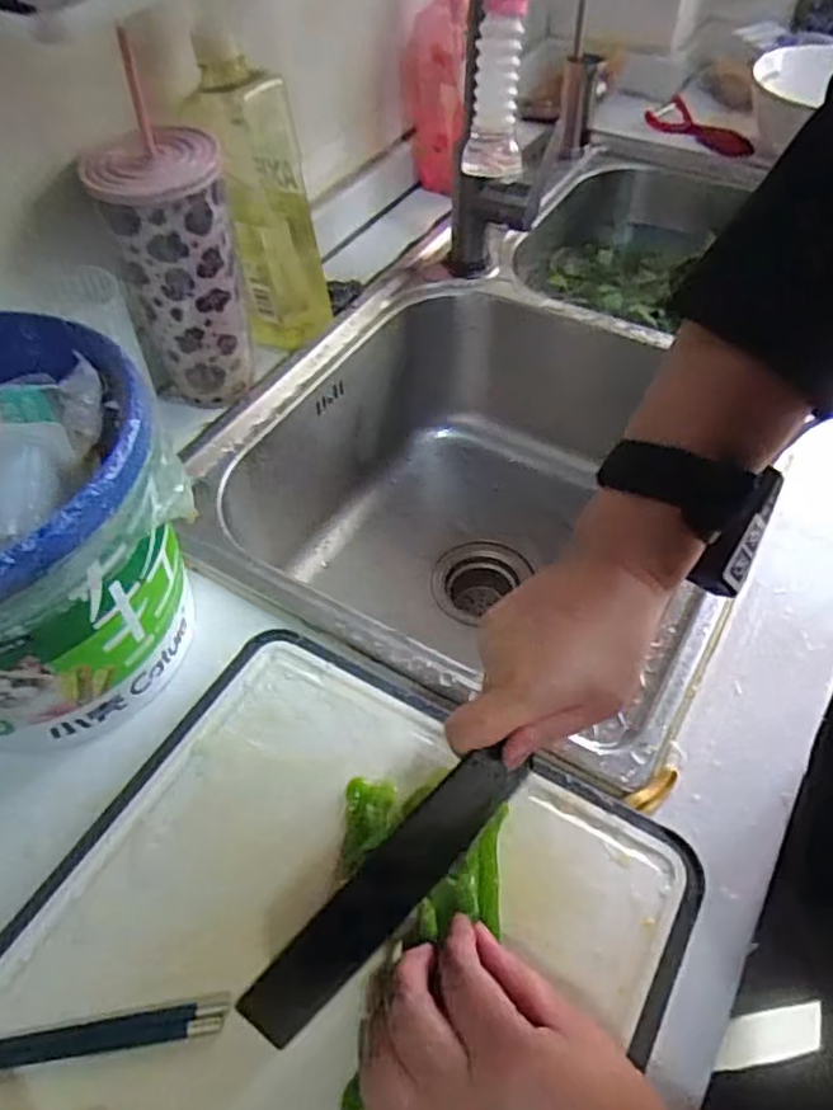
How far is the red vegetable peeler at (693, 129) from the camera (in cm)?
96.3
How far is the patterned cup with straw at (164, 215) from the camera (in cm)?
58.3
